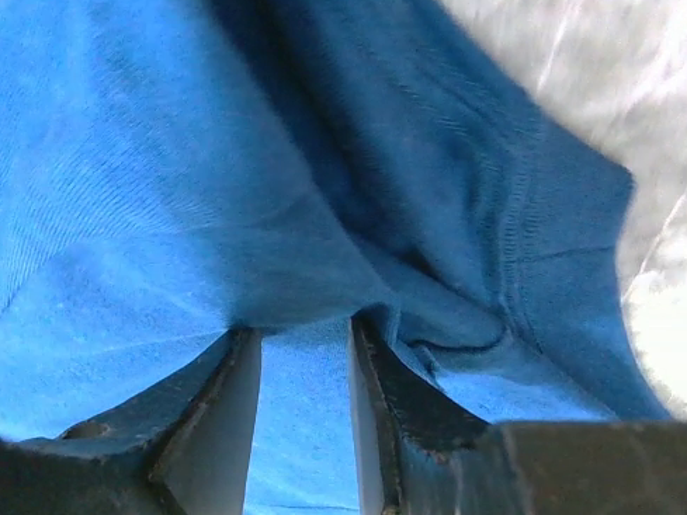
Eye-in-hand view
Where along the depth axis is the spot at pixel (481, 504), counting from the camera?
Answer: 0.040 m
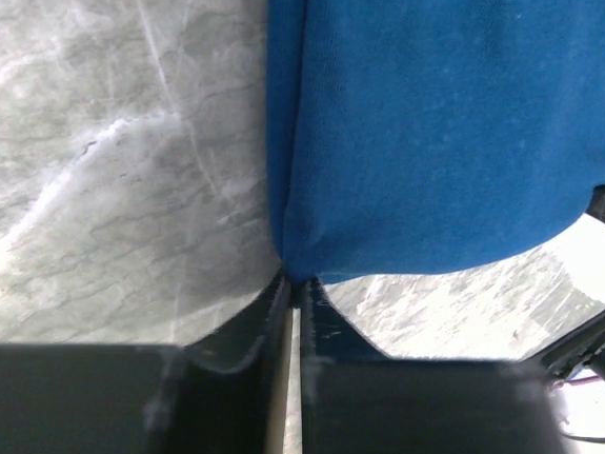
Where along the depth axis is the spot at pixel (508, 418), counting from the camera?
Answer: 0.030 m
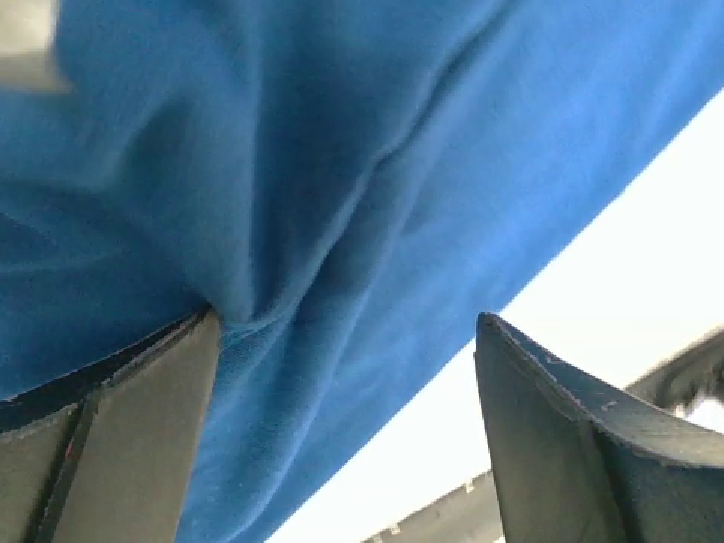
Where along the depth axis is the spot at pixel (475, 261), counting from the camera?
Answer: 0.201 m
